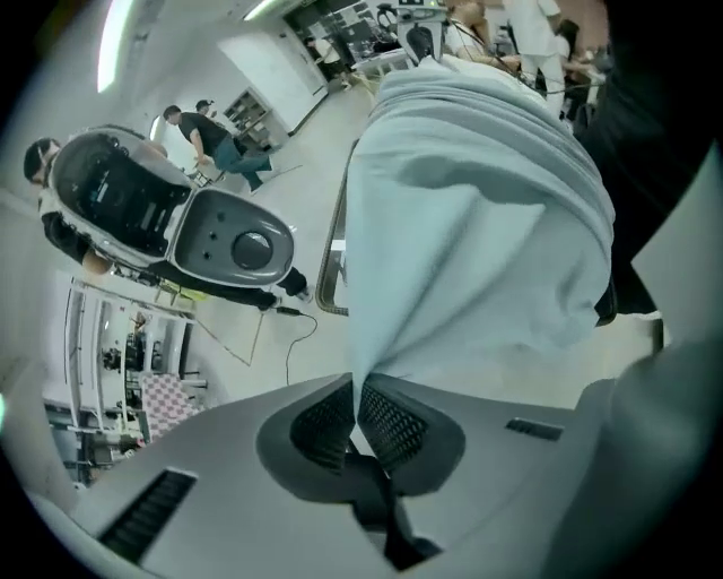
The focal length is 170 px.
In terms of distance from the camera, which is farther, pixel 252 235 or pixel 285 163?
pixel 285 163

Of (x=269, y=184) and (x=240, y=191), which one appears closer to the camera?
(x=269, y=184)

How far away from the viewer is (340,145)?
68.08 inches

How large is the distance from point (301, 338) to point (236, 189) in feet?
10.946

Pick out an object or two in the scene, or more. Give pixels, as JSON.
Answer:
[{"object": "grey-blue cloth", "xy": [476, 225]}]

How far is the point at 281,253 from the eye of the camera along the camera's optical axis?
0.654 metres

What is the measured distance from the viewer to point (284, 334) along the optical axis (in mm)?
1238

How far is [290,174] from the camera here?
1.946 meters

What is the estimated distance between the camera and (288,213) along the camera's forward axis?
1.653m

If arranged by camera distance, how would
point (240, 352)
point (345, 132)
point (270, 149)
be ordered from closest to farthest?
1. point (240, 352)
2. point (345, 132)
3. point (270, 149)

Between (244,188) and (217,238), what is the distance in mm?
3091

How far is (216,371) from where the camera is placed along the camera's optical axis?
1481 mm

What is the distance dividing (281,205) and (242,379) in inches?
74.25

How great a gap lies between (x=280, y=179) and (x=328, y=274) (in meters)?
2.459

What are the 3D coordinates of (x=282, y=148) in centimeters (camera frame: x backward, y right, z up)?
(-248.6, -139.7, 264.6)

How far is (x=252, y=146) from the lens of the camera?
2.627 metres

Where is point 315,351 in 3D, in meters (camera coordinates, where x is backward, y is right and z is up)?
(-1.097, -0.285, -0.412)

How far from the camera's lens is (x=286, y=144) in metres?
2.515
